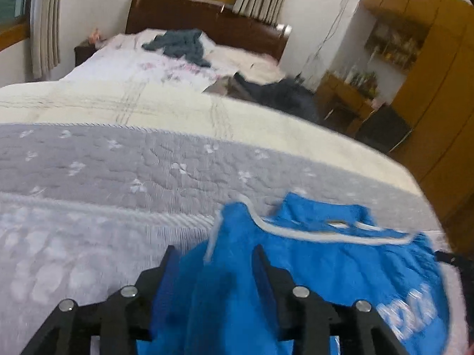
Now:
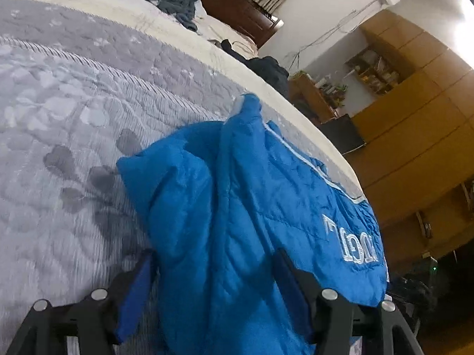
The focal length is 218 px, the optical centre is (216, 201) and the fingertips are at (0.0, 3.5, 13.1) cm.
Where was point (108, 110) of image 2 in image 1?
[93, 267]
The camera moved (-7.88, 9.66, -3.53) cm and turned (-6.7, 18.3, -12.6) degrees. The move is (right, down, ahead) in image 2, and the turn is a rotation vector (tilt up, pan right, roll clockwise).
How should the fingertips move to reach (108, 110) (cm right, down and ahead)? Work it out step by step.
Same point in image 1: (93, 267)
Lens distortion: too large to triangulate
Estimated depth ≈ 16.8 cm
Right of the camera ≈ -9.8 cm
Down from the camera ≈ -8.3 cm
From the fingertips = (right, down, depth) − fingertips = (-9.8, -8.3, 16.8) − (0.0, 3.5, 13.1) = (-9.8, -11.8, 3.7) cm
Would closing now pinch that exact spot? no
